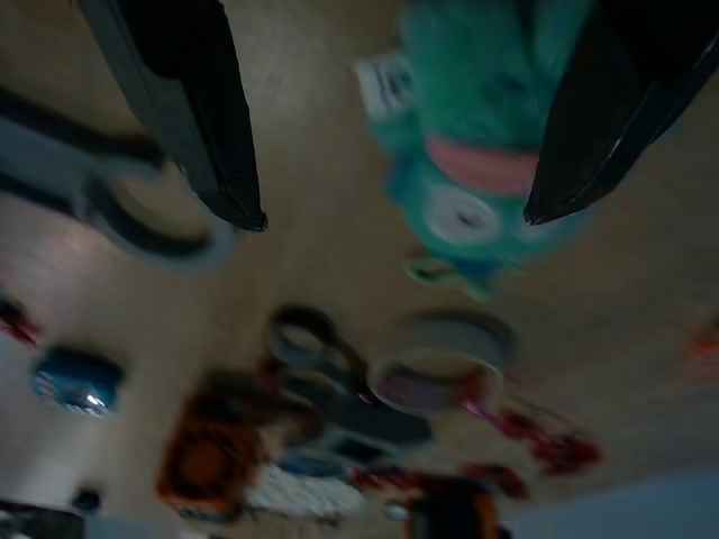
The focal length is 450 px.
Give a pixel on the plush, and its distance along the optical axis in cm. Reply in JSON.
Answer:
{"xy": [472, 146], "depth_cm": 13.4}

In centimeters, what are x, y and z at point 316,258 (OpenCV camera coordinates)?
(-2.3, -0.8, 23.6)

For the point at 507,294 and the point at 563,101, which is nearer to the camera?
the point at 563,101

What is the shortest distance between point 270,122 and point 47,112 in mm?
92

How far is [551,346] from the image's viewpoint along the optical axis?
277 millimetres

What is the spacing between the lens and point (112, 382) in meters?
0.354

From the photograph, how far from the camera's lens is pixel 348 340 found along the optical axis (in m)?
0.293

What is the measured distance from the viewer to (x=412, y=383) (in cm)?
31.3

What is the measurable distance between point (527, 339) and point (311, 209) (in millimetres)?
158

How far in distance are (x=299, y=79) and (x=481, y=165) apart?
7.5cm

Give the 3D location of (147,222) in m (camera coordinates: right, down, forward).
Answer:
(-0.107, -0.026, 0.223)

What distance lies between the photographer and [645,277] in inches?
8.81

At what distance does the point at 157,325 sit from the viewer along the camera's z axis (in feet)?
0.992

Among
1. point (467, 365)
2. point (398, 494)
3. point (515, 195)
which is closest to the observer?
point (515, 195)

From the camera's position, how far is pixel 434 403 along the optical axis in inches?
12.27

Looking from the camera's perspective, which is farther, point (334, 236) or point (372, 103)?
point (334, 236)

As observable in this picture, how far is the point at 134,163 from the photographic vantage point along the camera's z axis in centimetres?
18.6

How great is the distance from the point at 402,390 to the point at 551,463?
0.691ft
